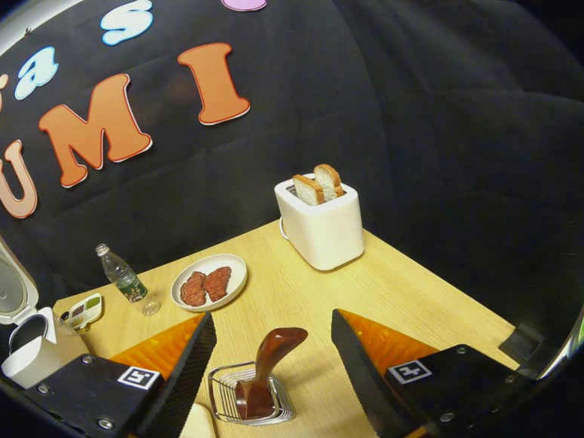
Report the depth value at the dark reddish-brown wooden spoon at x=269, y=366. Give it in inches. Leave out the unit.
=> 6.7
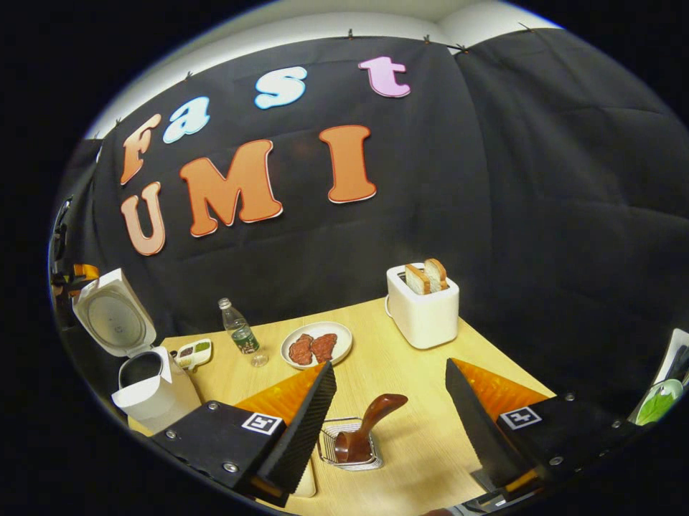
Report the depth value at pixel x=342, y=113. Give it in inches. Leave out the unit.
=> 25.3
